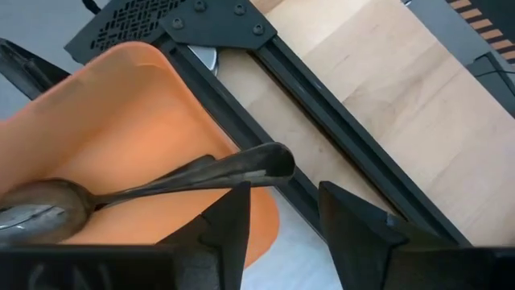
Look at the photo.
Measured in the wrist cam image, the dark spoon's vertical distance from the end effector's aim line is 4 centimeters down.
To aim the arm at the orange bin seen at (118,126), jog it 11 centimeters to the left and 0 centimeters up.
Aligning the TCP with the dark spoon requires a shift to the left.
